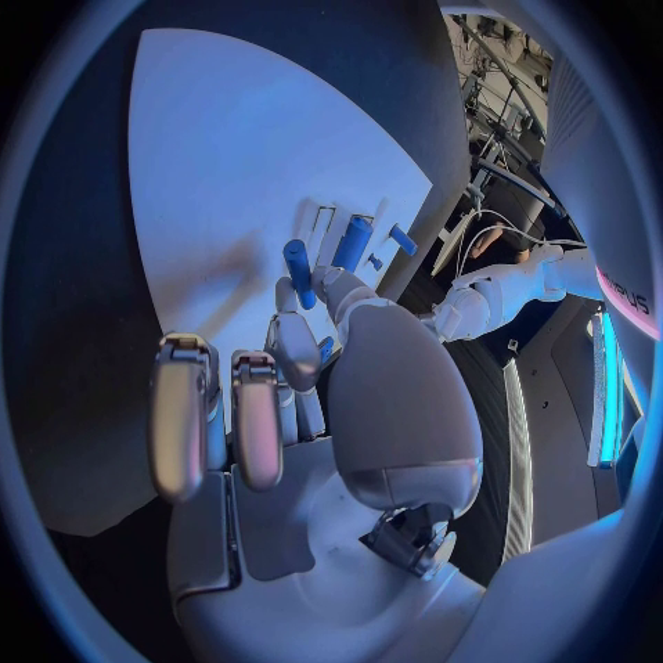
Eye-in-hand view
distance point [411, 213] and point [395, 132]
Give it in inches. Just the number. 6.3
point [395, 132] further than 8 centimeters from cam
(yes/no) yes
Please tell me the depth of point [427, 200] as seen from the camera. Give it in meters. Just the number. 0.304
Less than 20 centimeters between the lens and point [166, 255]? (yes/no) yes
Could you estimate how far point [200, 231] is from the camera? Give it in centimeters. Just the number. 8.4
